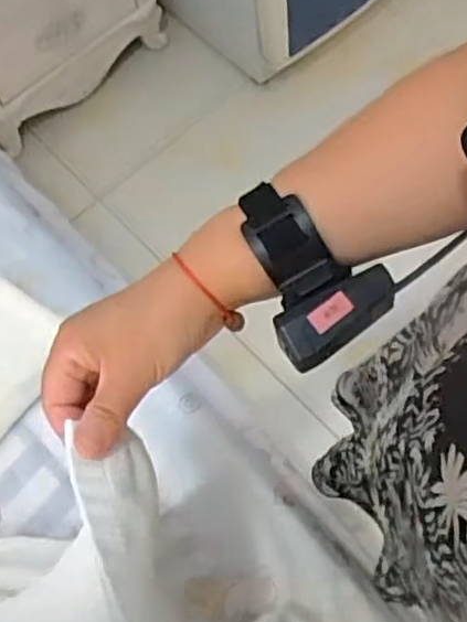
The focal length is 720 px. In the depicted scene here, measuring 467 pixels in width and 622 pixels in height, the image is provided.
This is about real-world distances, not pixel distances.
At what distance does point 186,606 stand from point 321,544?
159 millimetres

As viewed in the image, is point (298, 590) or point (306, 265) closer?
point (306, 265)

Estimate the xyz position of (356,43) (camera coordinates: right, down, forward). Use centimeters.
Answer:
(25.7, -55.2, 150.2)

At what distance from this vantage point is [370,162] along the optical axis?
377 mm

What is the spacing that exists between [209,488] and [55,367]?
42.9 centimetres

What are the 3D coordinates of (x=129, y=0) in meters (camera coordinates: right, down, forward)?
(-0.205, -0.623, 1.488)

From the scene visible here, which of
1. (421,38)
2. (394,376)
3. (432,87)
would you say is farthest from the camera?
(421,38)

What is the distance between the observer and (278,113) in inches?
62.58

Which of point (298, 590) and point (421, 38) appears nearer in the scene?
point (298, 590)

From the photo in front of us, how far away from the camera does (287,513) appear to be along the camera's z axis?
791mm

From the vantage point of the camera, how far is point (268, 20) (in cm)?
171.3

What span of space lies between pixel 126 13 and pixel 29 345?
0.91m

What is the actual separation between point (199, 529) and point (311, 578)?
0.13 meters

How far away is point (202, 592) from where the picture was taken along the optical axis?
731 millimetres

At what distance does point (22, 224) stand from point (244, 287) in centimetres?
65.6

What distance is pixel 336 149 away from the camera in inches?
15.10

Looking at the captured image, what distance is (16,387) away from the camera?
0.85 m

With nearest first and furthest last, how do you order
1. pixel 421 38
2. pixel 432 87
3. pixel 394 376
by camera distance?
pixel 432 87 → pixel 394 376 → pixel 421 38

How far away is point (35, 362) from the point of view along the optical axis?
0.86m

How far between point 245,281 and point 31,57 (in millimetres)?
1212

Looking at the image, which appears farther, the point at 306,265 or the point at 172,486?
the point at 172,486

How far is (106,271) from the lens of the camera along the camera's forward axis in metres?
1.04

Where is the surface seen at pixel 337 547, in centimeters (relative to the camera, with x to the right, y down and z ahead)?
(11.6, 26.4, 79.1)
